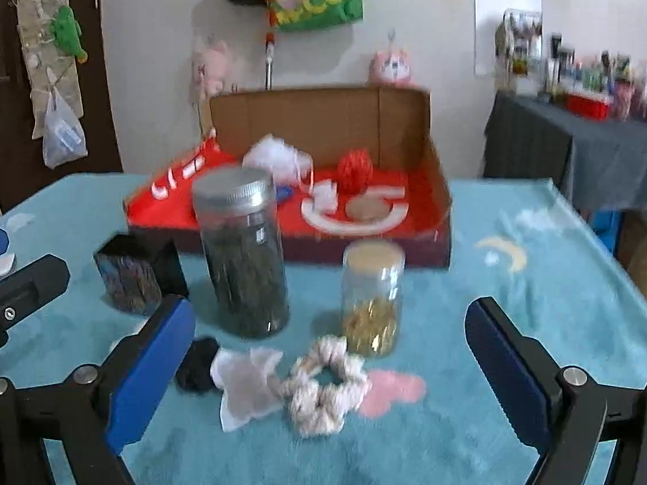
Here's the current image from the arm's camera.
**Question:** How far from the camera would you say the small jar at (373,298) is, in cm?
**Answer:** 22.1 centimetres

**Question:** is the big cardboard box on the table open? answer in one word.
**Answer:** yes

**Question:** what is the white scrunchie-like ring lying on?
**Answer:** it's lying on the cloth-covered table, in front of the jars.

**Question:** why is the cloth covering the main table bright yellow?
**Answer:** it isn't yellow, the cloth on the main table is light blue.

